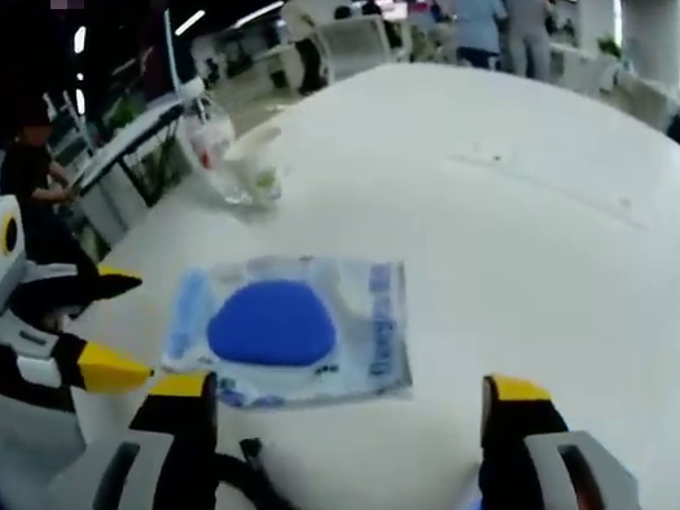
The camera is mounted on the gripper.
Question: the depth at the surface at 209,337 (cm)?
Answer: 21.0 centimetres.

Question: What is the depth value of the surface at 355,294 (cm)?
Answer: 20.6 centimetres.

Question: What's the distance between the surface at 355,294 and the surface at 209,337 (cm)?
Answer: 13.1 centimetres.

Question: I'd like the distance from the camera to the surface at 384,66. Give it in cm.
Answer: 77.5 centimetres.

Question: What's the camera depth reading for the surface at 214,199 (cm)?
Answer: 38.4 centimetres.

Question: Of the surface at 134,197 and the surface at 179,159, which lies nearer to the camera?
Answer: The surface at 134,197.

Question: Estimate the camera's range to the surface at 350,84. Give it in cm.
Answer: 65.6 centimetres.

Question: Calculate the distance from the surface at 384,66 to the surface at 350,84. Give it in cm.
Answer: 24.5 centimetres.

